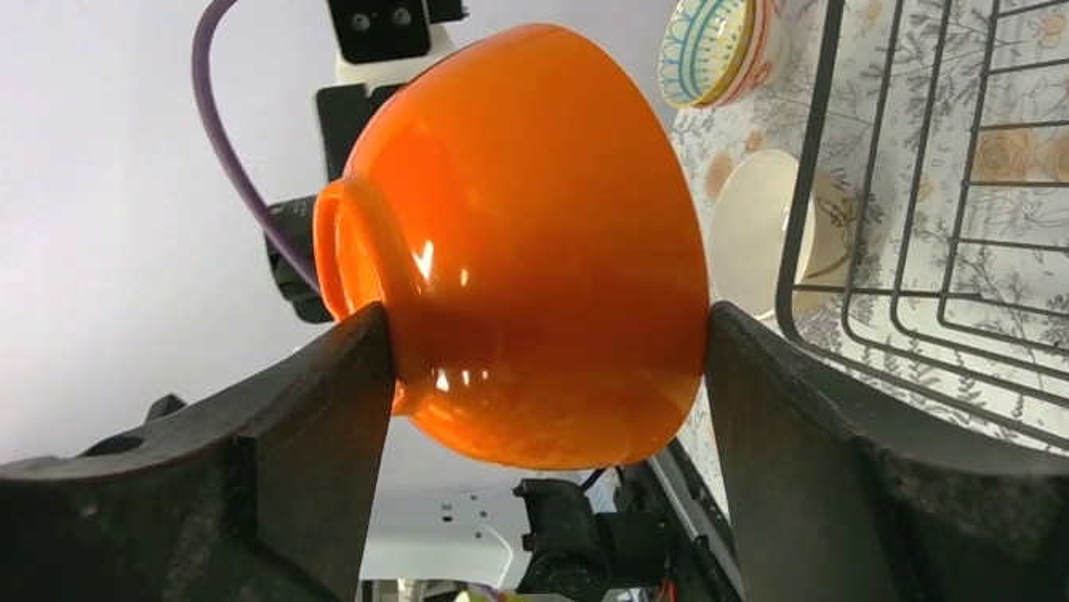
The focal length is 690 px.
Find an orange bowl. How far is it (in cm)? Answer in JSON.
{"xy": [504, 216], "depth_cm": 12.7}
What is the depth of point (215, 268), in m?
0.723
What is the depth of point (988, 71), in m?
0.392
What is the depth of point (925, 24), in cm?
43.9
